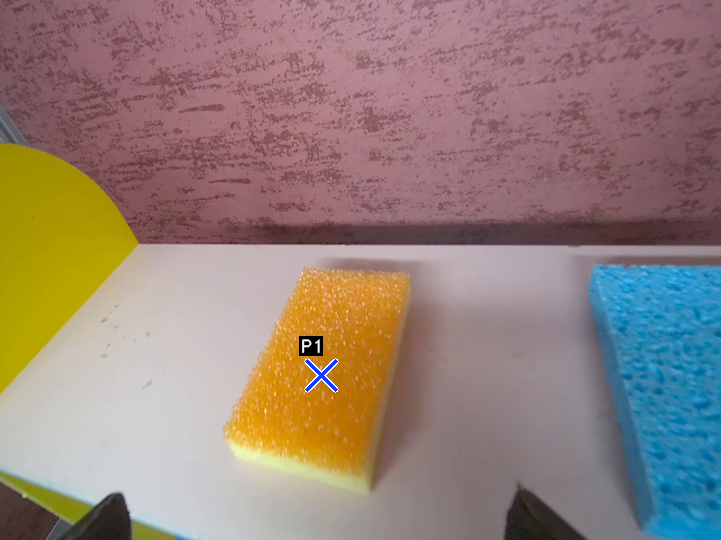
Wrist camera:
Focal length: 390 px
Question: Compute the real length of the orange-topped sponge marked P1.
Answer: approx. 11.6cm

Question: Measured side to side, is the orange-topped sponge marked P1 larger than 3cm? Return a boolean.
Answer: true

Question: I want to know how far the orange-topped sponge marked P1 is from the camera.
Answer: approx. 19.2cm

